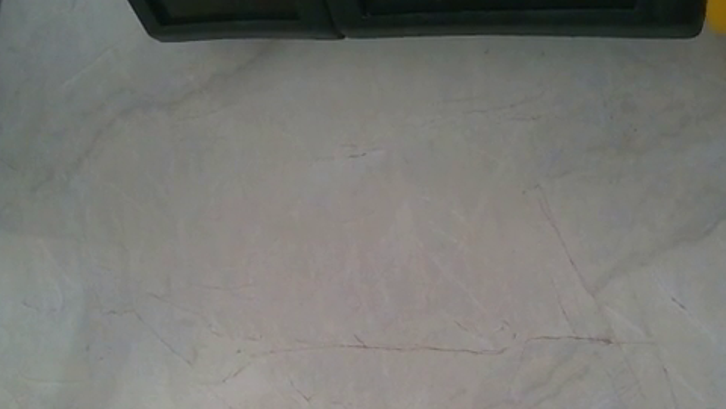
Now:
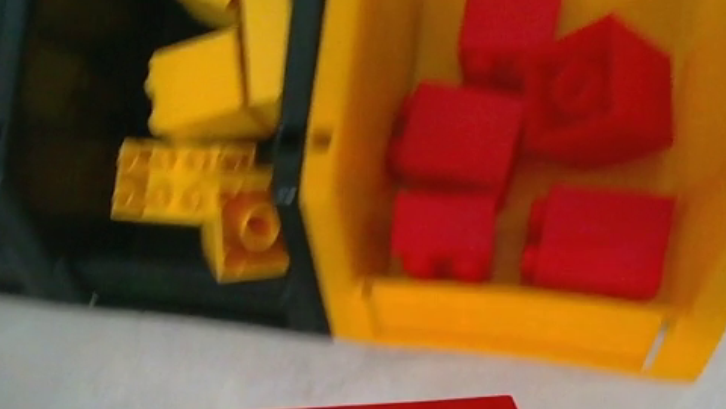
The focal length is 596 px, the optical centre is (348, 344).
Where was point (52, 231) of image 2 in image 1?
out of view
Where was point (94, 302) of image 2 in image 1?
[372, 15]
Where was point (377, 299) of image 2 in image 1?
out of view
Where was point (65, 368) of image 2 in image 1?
[326, 127]
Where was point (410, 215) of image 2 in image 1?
out of view
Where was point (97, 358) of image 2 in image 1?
[362, 113]
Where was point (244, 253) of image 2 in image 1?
out of view
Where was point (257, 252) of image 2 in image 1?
out of view
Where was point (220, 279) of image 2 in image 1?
out of view
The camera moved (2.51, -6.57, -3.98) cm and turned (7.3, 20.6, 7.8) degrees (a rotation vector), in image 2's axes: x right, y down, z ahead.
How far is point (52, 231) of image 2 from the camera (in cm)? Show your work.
Match in image 1: out of view, so can't triangulate
Depth by eye ≈ 22.7 cm
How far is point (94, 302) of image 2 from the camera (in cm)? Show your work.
Match in image 1: (372, 15)
Lens distortion: small
Corrected for the turn = (372, 15) rotated by (-7.3, -20.6, -7.8) degrees = (115, 106)
Parallax in y = 106 - 302 = -196 px
Pixels from centre = 106 - 344 = -238 px
Depth = (focal length × move down - pixels from centre × move ahead) / parallax = (596 × (-6.57) - (-238) × (-3.98)) / (-196) = (-3915.72 - 947.24) / (-196) = -4862.96 / (-196) = 24.8 cm
